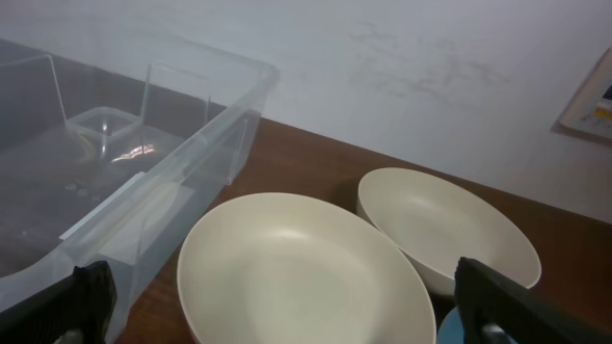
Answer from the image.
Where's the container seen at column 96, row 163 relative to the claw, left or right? In the photo, the container seen at column 96, row 163 is found to the left of the gripper.
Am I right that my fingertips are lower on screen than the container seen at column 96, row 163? Yes.
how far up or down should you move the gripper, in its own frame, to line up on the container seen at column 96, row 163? The up/down move of the end effector in its own frame that lines it up with the container seen at column 96, row 163 is 10.3 centimetres down.
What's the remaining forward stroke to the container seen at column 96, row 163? Along the tool axis, the container seen at column 96, row 163 sits beyond the tool tip by 28.6 centimetres.
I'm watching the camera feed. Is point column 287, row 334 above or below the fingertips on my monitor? Point column 287, row 334 appears below the fingertips in the image.
